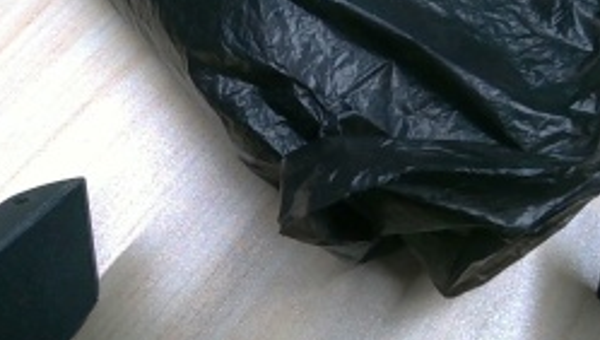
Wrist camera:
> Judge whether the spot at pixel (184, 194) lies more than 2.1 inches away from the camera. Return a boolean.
True
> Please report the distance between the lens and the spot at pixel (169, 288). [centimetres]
I'd estimate 10.2 centimetres.
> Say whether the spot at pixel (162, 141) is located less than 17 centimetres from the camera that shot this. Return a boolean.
True
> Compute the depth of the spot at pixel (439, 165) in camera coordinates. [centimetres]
Its depth is about 5.7 centimetres.
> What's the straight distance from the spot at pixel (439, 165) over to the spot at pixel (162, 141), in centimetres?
Somewhere around 7.4 centimetres.
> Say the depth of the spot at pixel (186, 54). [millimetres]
74 millimetres, roughly.
